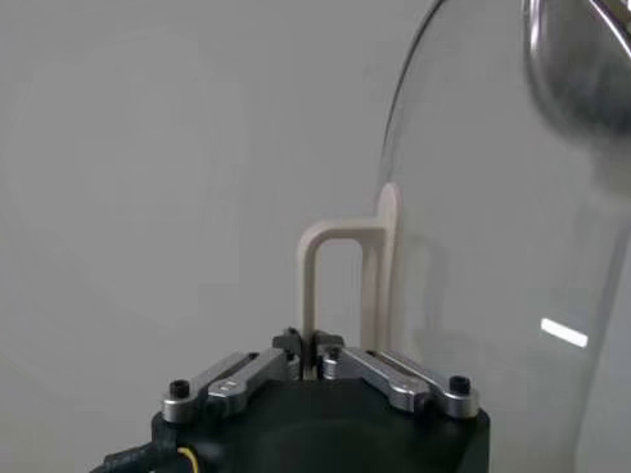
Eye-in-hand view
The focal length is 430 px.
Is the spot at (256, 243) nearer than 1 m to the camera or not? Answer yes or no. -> Yes
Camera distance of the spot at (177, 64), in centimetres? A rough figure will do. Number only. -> 52
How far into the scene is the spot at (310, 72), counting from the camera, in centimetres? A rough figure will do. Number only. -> 51
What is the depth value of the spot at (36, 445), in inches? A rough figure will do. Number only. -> 25
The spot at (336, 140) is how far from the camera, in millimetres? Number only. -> 527
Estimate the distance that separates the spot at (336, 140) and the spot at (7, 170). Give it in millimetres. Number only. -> 466
